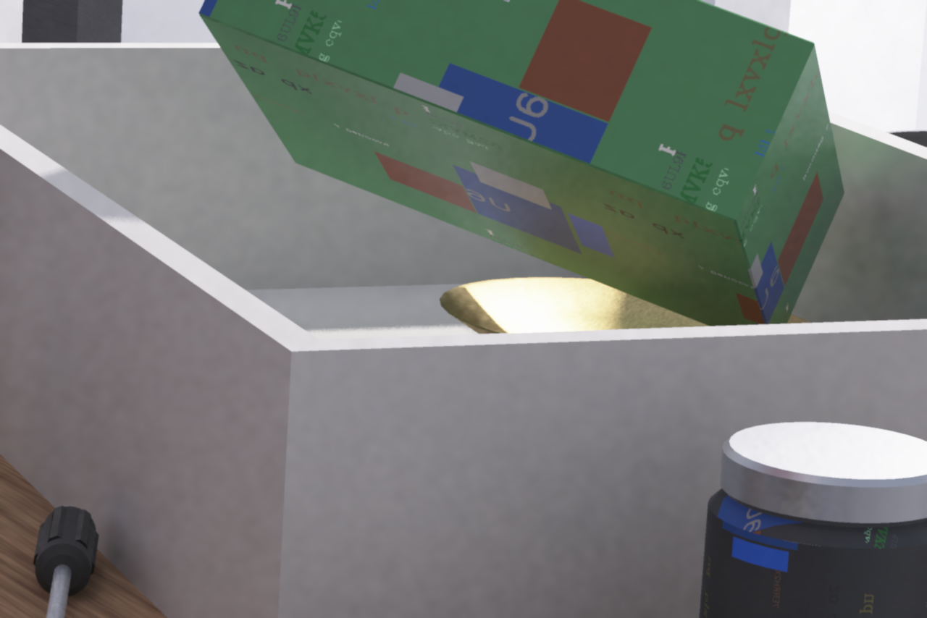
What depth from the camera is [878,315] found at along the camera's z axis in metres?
1.592

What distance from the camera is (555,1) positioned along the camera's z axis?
4.728 feet

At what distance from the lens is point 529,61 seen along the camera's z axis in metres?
1.436

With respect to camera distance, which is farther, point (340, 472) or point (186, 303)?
point (186, 303)

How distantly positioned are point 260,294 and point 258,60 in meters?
0.282

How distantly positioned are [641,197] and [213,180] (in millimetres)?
365

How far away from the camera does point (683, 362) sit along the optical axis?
1193 millimetres

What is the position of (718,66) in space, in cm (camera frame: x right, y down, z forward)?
(9.8, -9.4, 142.3)

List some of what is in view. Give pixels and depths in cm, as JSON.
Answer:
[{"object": "screwdriver", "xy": [65, 556], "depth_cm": 127.2}]

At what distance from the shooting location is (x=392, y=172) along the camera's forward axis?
1.578m

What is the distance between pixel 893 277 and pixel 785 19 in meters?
2.266

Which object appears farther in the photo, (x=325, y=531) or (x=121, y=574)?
(x=121, y=574)

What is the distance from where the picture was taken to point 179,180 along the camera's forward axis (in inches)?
68.51

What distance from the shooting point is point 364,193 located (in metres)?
1.777

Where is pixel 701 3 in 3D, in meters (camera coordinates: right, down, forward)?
(0.092, -0.118, 1.431)

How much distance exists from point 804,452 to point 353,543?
147 mm

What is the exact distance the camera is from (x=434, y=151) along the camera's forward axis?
4.949ft

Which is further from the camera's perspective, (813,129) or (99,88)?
(99,88)
